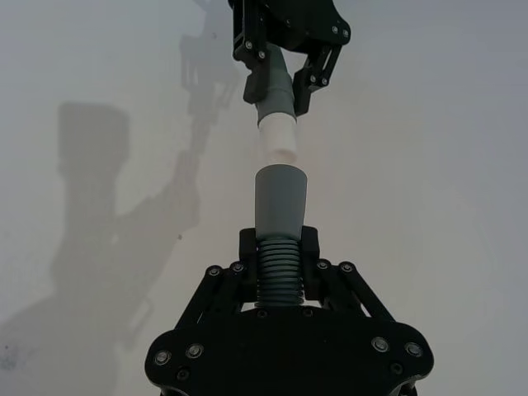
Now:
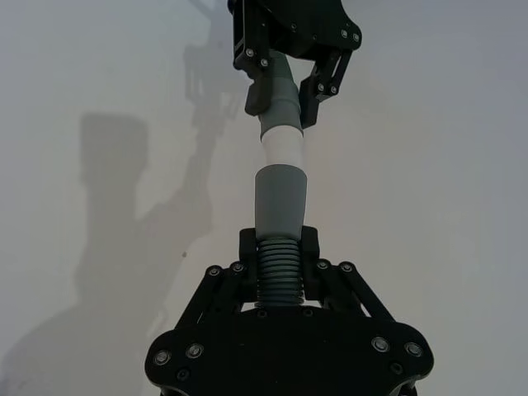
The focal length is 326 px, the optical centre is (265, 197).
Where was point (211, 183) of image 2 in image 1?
[205, 170]
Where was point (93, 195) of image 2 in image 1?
[93, 179]
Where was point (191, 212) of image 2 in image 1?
[186, 197]
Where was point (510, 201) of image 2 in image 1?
[485, 192]
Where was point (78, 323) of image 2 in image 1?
[79, 300]
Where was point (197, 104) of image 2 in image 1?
[192, 93]
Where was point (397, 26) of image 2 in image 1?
[384, 23]
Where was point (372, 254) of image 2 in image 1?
[356, 240]
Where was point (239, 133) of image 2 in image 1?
[232, 122]
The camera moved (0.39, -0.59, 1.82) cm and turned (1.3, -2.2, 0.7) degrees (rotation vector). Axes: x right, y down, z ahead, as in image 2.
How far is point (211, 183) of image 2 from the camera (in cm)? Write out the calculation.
Match in image 1: (205, 170)
Lens distortion: small
Without the rotation = (205, 170) rotated by (-1.3, 2.2, -0.7) degrees = (218, 178)
Disparity in x = 218 − 211 = 7 px, too small to triangulate
Depth ≈ 35.7 cm
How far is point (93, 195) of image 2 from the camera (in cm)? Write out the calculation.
Match in image 1: (93, 179)
Lens distortion: small
Without the rotation = (93, 179) rotated by (-1.3, 2.2, -0.7) degrees = (109, 189)
Disparity in x = 109 − 93 = 16 px
Pixels from centre = 109 − 265 = -156 px
Depth = (focal length × move right − pixels from centre × move ahead) / disparity = (326 × 0.39 − (-156) × 1.82) / 16 = (127.14 − (-283.92)) / 16 = 411.06 / 16 = 25.7 cm
